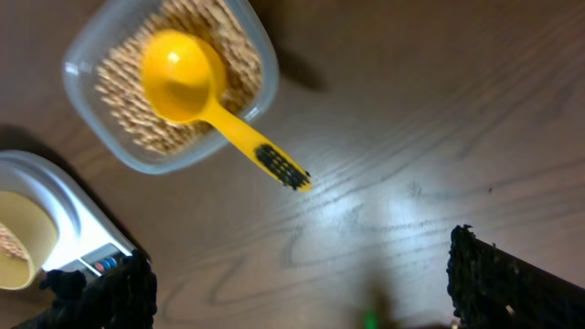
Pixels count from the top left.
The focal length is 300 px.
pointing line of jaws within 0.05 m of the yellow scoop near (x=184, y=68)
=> no
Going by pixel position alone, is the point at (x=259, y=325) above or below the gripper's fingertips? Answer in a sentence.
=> The point at (x=259, y=325) appears below the gripper's fingertips in the frame.
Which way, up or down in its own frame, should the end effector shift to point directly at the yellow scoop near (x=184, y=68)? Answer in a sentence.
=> It's up in the gripper's frame.
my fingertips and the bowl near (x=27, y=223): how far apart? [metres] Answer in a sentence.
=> The gap is 0.360 m.
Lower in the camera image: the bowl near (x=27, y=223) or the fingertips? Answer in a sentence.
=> In the camera image, the fingertips appear lower than the bowl near (x=27, y=223).
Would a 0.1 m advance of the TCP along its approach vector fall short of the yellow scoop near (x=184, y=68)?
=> yes
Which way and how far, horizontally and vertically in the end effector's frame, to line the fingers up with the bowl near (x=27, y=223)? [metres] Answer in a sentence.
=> You'd move 0.284 m to the left and 0.120 m down.
